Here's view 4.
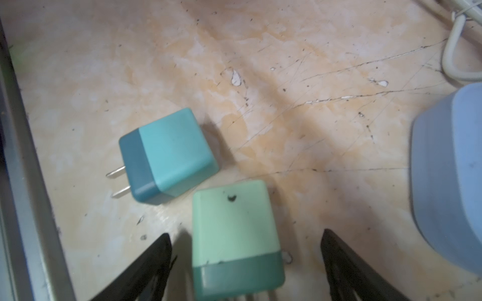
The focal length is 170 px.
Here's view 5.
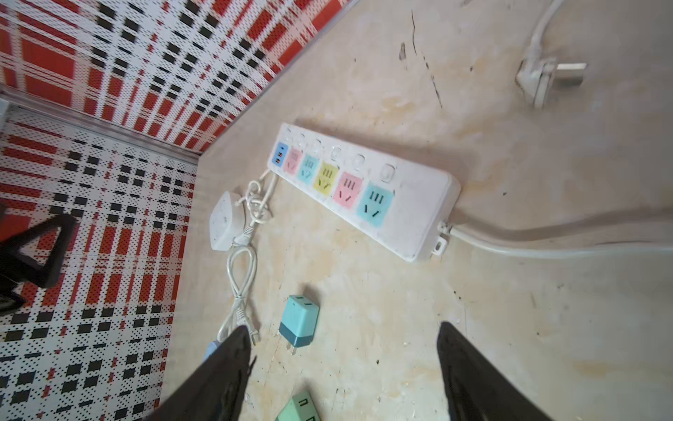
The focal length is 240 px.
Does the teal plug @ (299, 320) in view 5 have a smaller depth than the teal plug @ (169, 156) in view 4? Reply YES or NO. NO
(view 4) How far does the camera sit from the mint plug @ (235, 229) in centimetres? 7.9 cm
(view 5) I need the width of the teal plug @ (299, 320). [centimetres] 4.4 cm
